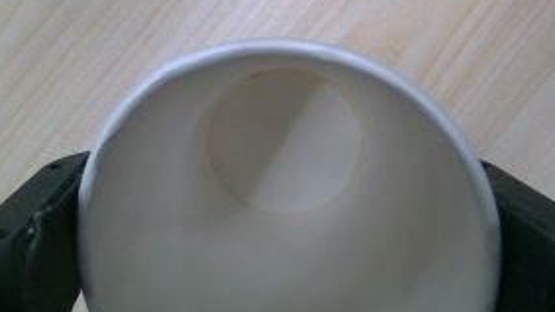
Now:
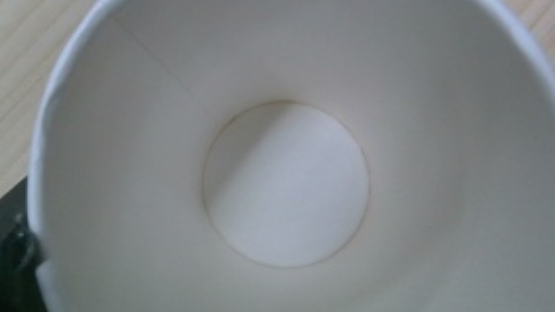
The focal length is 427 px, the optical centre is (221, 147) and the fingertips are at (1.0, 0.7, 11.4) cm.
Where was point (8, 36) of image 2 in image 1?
[16, 54]
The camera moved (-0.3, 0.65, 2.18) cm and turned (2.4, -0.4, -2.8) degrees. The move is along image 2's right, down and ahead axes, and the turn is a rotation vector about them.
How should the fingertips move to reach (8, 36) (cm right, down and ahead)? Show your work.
Match in image 1: (16, 54)
Lens distortion: small
With the camera's turn undone = (16, 54) rotated by (-2.4, 0.4, 2.8) degrees = (26, 63)
Parallax in y = 63 − 36 = 27 px
Pixels from centre = 63 − 147 = -84 px
Depth = (focal length × move down − pixels from centre × move ahead) ÷ parallax = (427 × 0.65 − (-84) × 2.18) ÷ 27 = (277.55 − (-183.12)) ÷ 27 = 460.67 ÷ 27 = 17.1 cm
Right of the camera = (x − centre x) × depth ÷ focal length = (8 − 221) × 17.1 ÷ 427 = -8.5 cm
Down from the camera = (y − centre y) × depth ÷ focal length = (36 − 147) × 17.1 ÷ 427 = -4.4 cm
From the fingertips = (right, down, depth) − fingertips = (-8.5, -4.4, 17.1) − (1.0, 0.7, 11.4) = (-9.5, -5.1, 5.7) cm
Between the fingers? no
